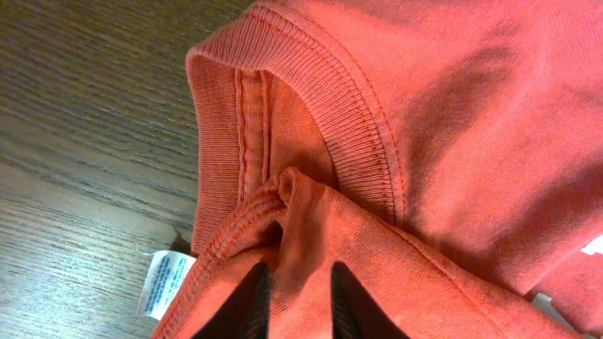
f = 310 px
- Sideways, where's the white care label seen at <169, 281> compared to the fingertips? (in cm)
- 5.3 centimetres left
- From the hand camera, give the white care label seen at <169, 281>'s vertical offset from the gripper centerline. (in cm)
- 2.1 centimetres down
- the move, not forward, that aims the claw at the T-shirt seen at <452, 112>? (in cm)
- 5.4 centimetres right / 4.3 centimetres up
- What is the depth gap between the gripper fingertips and the T-shirt seen at <452, 112>, along the approach direction only? (in cm)
- approximately 3.5 centimetres
- how far ahead of the gripper tips is the white care label seen at <169, 281> along its axis
(in cm)
- approximately 1.9 centimetres
